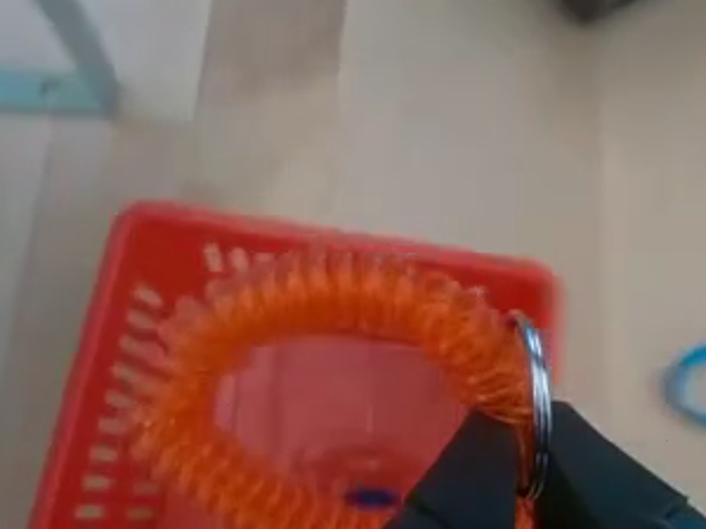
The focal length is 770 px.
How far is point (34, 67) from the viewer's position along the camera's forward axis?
280mm

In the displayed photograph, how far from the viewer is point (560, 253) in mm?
250

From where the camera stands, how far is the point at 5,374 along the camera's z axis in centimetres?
24.7

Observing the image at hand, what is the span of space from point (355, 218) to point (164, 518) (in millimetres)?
110

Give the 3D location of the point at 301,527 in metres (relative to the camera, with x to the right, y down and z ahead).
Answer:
(-0.007, 0.039, 0.112)

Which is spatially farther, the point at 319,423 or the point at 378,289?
the point at 319,423

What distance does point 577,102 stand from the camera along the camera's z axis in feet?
0.876

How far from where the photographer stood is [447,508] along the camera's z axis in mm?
71

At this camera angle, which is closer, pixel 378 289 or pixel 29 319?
pixel 378 289

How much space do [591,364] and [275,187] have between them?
11.9cm

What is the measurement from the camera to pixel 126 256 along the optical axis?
7.82 inches

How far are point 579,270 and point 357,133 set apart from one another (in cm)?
8.9

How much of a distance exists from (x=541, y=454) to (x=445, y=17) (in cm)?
22.4

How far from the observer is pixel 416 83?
0.893 feet

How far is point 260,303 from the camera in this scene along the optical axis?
0.374 ft

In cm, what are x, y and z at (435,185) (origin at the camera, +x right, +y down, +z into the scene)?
(2.9, -2.7, 26.0)

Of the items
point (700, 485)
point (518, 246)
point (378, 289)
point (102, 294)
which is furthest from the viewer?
point (518, 246)

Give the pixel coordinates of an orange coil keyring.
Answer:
(315,369)

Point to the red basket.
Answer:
(133, 475)
